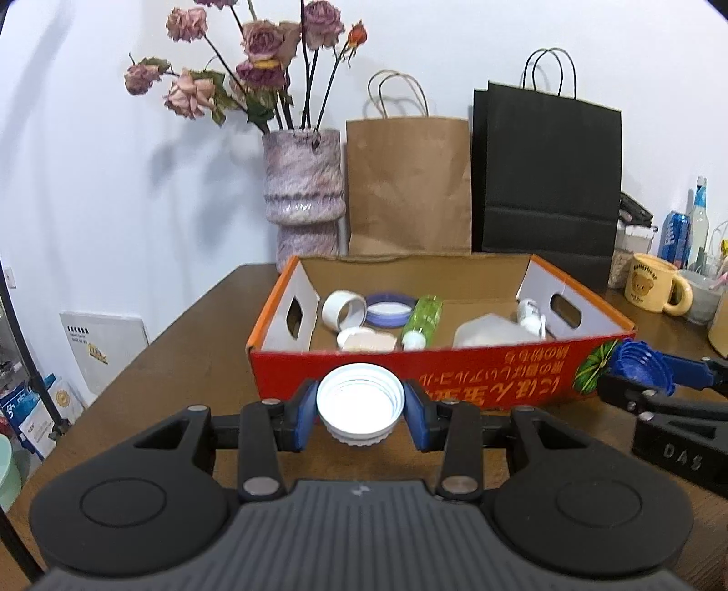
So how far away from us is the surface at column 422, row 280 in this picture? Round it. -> 0.45 meters
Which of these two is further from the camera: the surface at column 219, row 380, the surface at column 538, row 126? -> the surface at column 538, row 126
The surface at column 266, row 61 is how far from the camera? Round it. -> 0.33 meters
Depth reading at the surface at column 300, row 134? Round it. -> 0.44 meters
